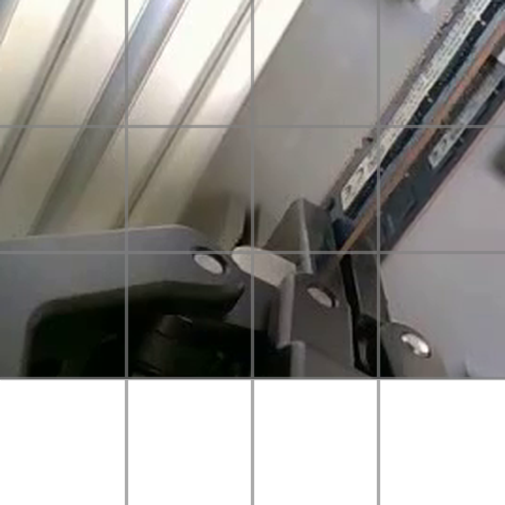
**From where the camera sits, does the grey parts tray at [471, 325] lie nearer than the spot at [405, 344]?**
no

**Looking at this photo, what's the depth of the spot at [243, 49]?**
8.6 inches

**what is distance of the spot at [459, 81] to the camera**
5.3 inches

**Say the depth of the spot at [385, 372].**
4.5 inches

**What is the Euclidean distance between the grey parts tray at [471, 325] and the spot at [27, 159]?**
6.1 inches

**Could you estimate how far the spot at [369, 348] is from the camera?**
4.9 inches

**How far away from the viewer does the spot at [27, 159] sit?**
9.2 inches

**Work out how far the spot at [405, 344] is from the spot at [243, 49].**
4.5 inches

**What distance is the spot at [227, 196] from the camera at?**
9.2 inches

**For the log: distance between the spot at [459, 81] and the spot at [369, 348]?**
2.0 inches

